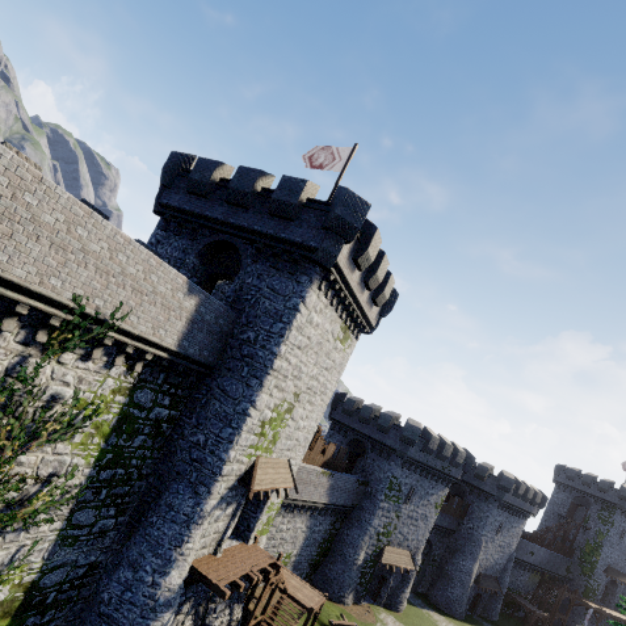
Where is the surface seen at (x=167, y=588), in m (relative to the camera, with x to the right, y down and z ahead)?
(-5.85, 11.05, 15.43)

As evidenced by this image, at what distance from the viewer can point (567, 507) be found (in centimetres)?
6870

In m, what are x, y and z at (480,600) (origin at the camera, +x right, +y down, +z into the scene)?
(20.59, 35.50, 50.52)

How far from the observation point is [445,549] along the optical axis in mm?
50361

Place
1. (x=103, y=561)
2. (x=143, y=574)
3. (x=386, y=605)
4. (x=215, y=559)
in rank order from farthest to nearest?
(x=386, y=605) → (x=215, y=559) → (x=103, y=561) → (x=143, y=574)

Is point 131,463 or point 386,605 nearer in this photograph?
point 131,463

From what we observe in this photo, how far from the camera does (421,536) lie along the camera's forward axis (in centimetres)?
4165

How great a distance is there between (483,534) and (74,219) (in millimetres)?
54272

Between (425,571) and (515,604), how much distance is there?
17.6 meters

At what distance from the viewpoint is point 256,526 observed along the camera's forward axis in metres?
21.7

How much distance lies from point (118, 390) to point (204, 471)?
17.0ft

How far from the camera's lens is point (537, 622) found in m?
54.9

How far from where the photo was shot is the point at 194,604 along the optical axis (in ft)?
62.6

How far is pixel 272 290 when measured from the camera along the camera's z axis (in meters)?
18.7

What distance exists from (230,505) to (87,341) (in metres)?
10.5

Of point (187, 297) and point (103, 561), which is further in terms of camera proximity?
point (103, 561)

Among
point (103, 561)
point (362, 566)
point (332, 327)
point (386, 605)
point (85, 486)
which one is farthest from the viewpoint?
point (386, 605)

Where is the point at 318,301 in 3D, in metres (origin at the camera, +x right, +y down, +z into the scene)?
(0.16, -0.48, 19.52)

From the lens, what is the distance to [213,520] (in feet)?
57.2

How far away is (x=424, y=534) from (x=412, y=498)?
540 cm

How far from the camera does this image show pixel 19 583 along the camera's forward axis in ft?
42.1

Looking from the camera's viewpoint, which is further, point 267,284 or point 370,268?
point 370,268

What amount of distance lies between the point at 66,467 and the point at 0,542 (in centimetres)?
278
